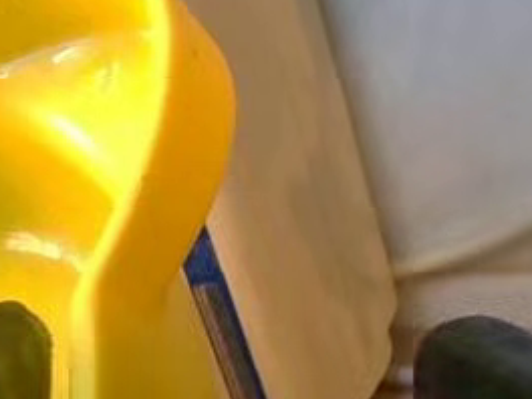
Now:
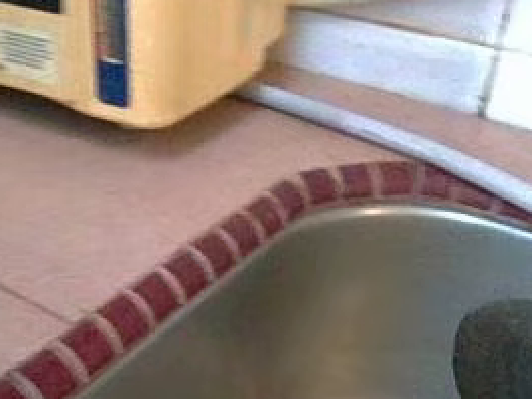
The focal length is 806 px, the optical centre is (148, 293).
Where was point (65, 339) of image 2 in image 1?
out of view
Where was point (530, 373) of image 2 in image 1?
on the gripper
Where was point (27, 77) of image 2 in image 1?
out of view
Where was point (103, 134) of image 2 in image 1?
out of view
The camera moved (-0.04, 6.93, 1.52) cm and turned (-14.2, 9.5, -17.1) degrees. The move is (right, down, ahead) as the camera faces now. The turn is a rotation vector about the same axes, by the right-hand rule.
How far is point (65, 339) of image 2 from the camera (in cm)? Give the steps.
In image 1: out of view, so can't triangulate
Estimated depth ≈ 27.0 cm
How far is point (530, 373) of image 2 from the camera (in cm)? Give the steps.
In image 1: it moves with the camera, so can't triangulate
Estimated depth ≈ 8.3 cm
